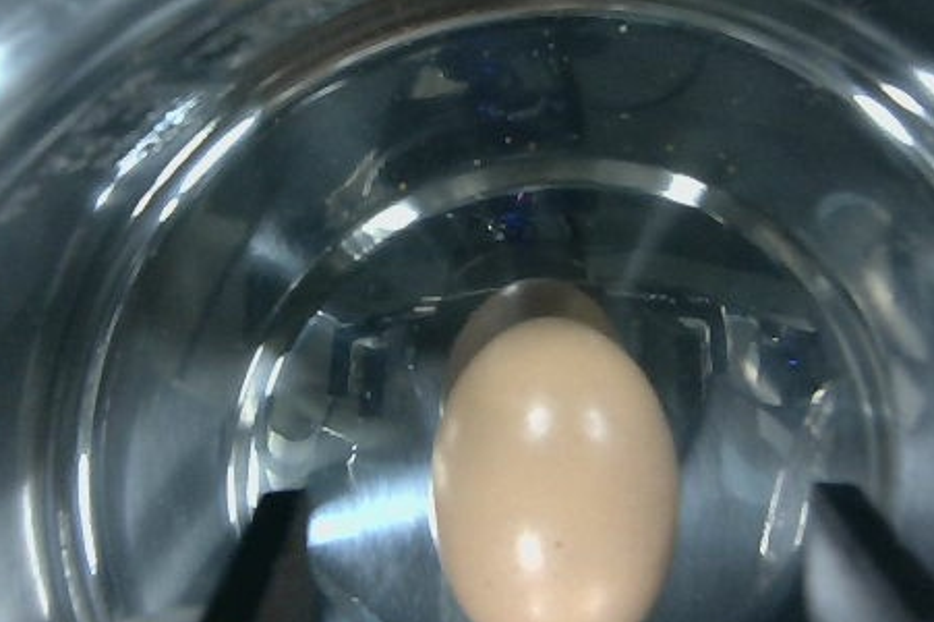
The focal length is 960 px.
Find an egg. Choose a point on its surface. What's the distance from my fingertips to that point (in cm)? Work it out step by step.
Where the fingertips would meet: at (554, 523), depth: about 16.0 cm
Egg: at (553, 455), depth: about 15.6 cm
Ahead = object depth - fingertip depth = 15.6 - 16.0 = -0.4 cm
Right of the fingertips: about 0.0 cm
Down from the fingertips: about -1.3 cm
Straight-line distance = sqrt(ahead^2 + right^2 + down^2) = sqrt((-0.4)^2 + 0.0^2 + (-1.3)^2) = 1.4 cm
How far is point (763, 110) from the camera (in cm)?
17.7
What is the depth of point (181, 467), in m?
0.18
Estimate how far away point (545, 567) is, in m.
0.15
